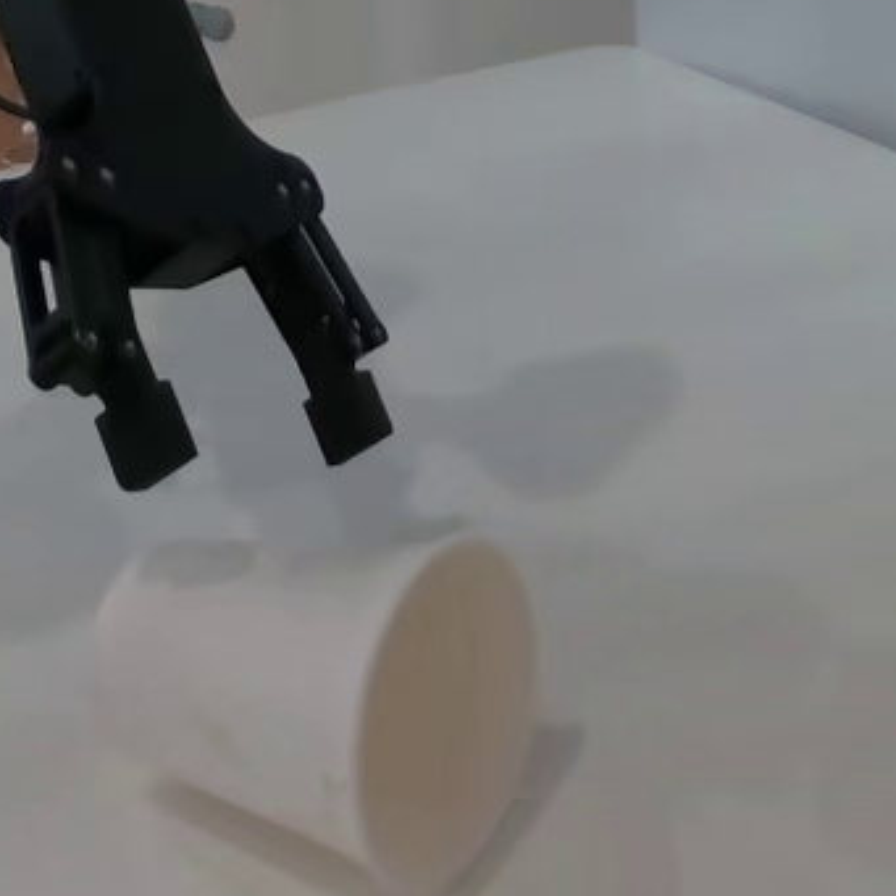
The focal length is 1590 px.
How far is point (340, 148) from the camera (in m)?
0.791
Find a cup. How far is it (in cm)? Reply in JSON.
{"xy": [324, 702], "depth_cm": 31.4}
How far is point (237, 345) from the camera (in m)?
0.596
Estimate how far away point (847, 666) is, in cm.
39.7
